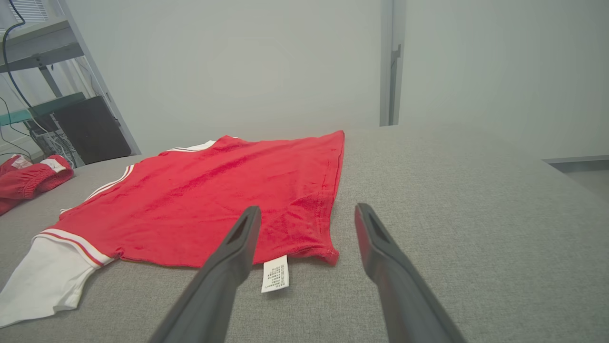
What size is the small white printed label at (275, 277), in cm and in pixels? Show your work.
Real size ≈ 2.8 cm
Opposite edges: (275, 259), (275, 289)
Size in pixels = 289 - 259 = 30 px
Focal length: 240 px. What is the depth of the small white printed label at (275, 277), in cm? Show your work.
Distance = focal length * real size / size in pixels = 240 * 2.8 / 30 = 22.4 cm
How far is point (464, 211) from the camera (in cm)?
26.1
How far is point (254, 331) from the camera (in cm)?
19.7
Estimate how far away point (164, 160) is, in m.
0.47
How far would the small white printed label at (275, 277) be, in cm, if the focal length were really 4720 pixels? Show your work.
Distance = focal length * real size / size in pixels = 4720 * 2.8 / 30 = 440.5 cm
